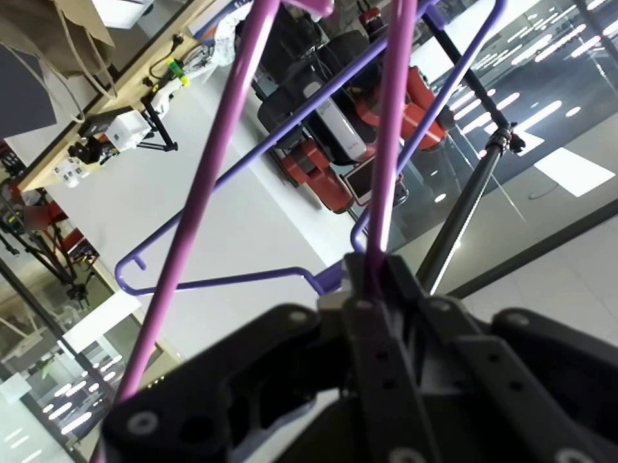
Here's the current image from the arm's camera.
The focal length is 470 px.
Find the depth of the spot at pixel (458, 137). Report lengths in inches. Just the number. 141.6
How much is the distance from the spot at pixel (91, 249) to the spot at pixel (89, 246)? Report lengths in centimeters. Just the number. 3.1
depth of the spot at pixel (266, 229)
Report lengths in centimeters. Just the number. 235.8
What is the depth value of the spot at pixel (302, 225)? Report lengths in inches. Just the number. 93.8
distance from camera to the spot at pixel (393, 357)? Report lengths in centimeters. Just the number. 9.8
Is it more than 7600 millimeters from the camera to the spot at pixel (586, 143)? no
